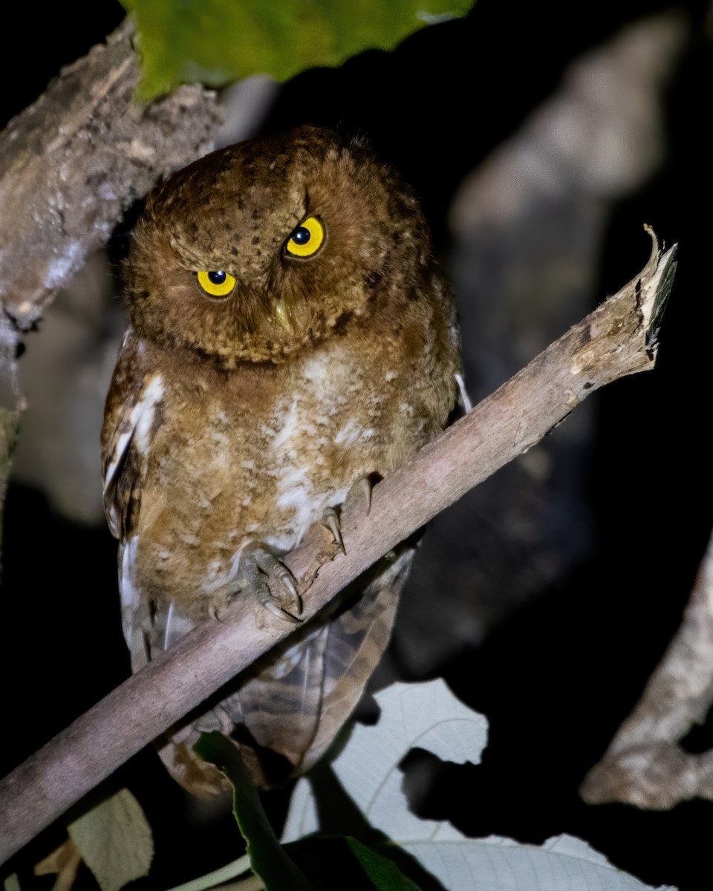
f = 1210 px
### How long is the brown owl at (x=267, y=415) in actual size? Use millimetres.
175 mm

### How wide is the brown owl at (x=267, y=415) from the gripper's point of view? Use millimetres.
87 mm

